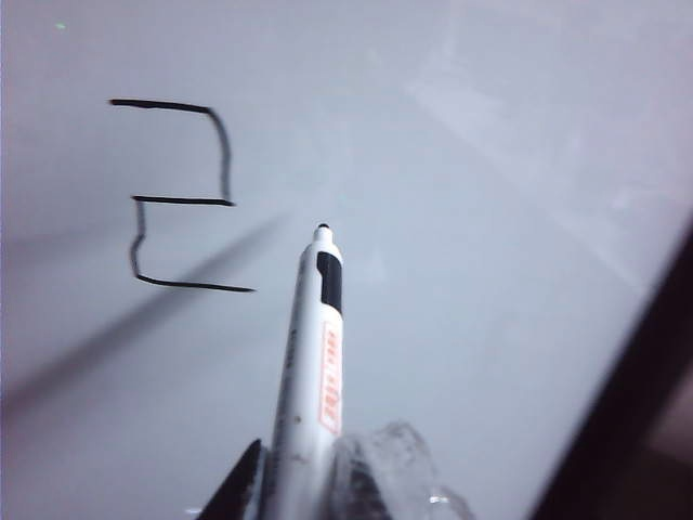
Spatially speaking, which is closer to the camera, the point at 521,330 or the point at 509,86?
the point at 509,86

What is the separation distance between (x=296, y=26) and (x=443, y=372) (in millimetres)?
208

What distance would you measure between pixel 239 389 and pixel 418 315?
0.385ft

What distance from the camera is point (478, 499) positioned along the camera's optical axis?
374mm

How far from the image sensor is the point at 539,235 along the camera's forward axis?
0.837 feet

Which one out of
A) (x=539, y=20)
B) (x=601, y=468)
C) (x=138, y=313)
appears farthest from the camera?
(x=601, y=468)

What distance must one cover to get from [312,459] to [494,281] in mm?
198

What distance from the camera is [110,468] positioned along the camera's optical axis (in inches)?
12.88

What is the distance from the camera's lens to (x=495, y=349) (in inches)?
11.61

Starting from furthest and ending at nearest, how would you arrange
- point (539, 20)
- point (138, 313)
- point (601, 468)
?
point (601, 468)
point (138, 313)
point (539, 20)

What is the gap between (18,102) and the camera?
20.5 centimetres

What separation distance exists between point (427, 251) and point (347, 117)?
8.2 cm

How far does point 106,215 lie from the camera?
0.23 m

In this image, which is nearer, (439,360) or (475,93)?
(475,93)

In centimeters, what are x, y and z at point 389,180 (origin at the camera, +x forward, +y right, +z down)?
(23.4, 1.7, -3.7)

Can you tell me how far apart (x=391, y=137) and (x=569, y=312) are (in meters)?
0.15

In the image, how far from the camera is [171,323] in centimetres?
27.0

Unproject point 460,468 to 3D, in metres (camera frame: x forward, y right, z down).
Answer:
(0.352, 0.077, 0.150)

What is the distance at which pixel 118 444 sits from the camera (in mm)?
316

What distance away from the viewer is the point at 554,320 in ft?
0.94

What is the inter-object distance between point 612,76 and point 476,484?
288 mm

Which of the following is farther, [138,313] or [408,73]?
[138,313]

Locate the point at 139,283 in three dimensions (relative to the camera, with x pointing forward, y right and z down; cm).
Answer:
(25.5, -11.0, 1.3)
